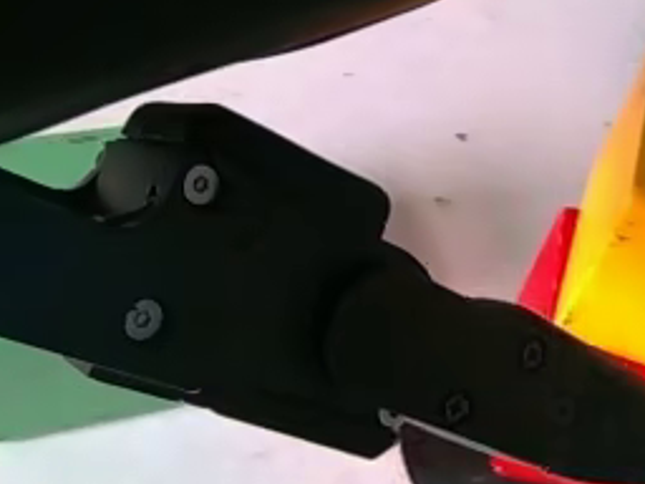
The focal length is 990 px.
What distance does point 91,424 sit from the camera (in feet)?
0.760

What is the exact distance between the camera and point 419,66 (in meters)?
0.309

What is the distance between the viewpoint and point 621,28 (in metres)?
0.330

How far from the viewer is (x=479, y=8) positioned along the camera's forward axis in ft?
1.073

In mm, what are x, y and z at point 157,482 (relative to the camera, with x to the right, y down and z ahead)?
(-35, 52, 228)

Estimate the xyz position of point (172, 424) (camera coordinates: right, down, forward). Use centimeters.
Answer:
(-3.3, 4.1, 23.5)

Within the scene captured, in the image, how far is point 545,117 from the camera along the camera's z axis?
11.95 inches

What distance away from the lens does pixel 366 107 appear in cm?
29.7

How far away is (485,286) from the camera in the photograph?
0.266m

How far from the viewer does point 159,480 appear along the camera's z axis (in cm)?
22.8

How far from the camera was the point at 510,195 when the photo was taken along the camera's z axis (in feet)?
0.934
